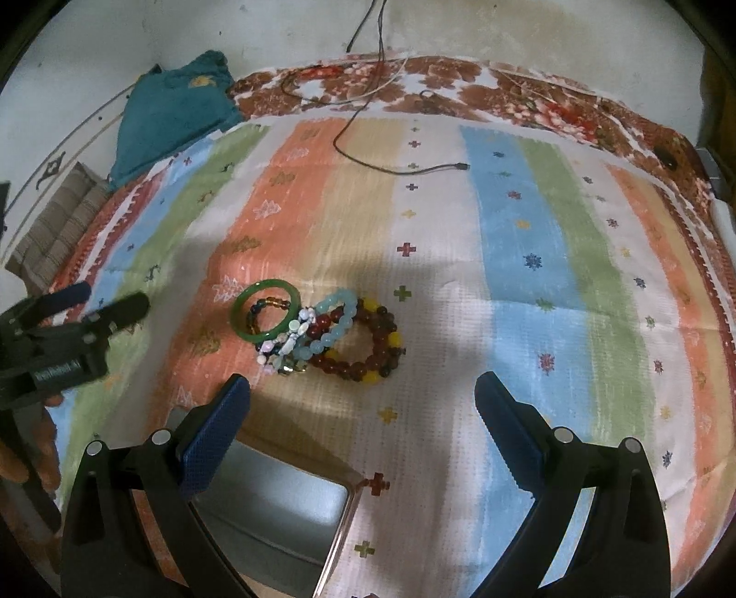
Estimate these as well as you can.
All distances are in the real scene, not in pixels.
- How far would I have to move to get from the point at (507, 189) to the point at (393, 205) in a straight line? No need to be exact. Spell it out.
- seventeen centimetres
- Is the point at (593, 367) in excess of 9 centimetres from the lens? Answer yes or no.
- yes
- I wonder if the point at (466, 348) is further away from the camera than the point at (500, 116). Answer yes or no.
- no
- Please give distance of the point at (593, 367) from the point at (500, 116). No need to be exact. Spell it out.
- fifty-four centimetres
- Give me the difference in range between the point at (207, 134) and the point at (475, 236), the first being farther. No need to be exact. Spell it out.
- twenty-two centimetres
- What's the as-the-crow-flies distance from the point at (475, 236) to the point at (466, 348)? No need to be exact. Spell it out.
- fourteen centimetres
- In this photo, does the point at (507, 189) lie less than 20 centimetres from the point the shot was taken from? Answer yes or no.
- no
